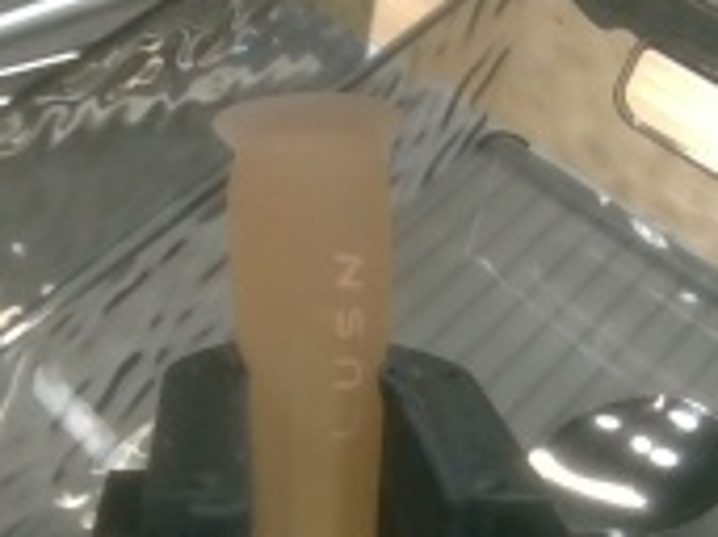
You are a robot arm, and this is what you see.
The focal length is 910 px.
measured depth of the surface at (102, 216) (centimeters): 26
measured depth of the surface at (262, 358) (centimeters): 9
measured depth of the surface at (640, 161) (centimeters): 30
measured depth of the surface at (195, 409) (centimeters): 8
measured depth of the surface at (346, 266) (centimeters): 9
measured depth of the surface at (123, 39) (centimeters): 22
